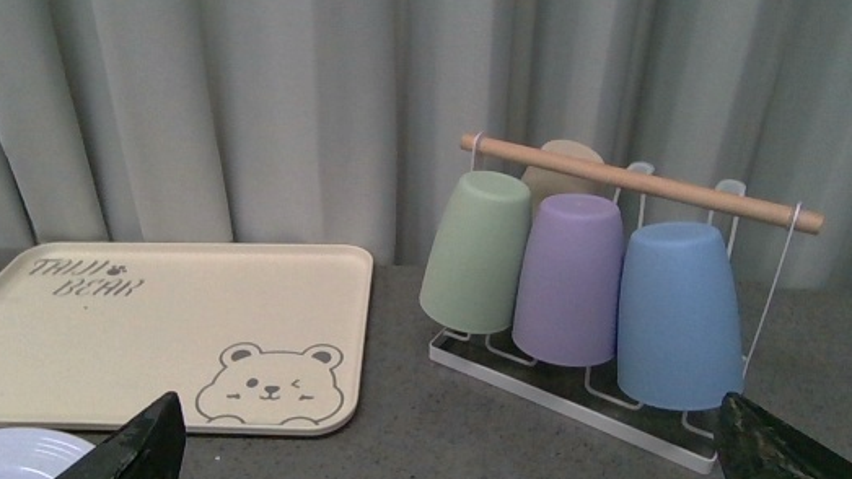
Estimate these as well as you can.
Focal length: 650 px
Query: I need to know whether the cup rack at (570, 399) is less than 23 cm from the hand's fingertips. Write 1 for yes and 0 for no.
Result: 0
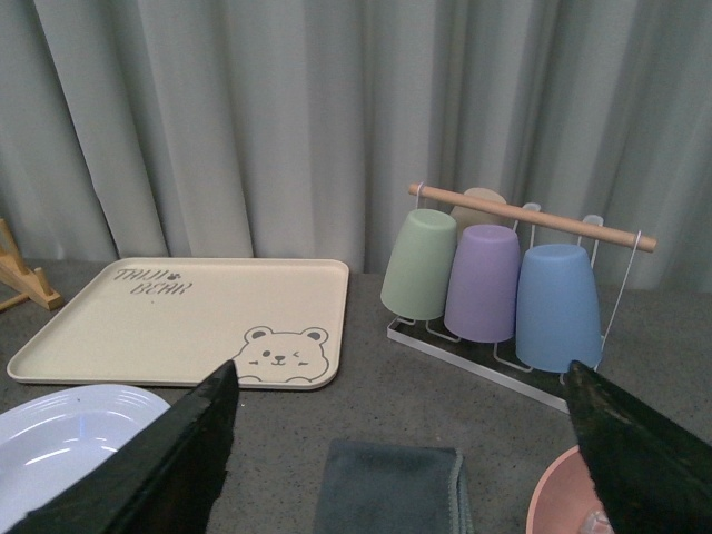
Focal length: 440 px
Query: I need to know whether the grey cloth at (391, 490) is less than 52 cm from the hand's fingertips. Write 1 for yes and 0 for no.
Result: 1
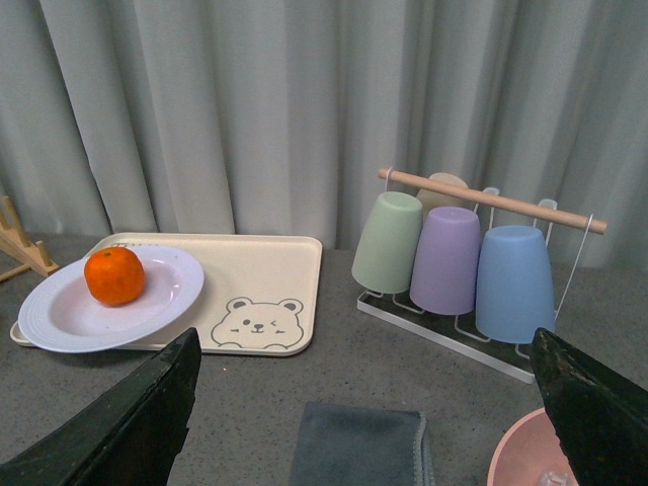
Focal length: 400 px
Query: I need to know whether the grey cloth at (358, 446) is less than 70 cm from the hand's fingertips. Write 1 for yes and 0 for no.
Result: 1
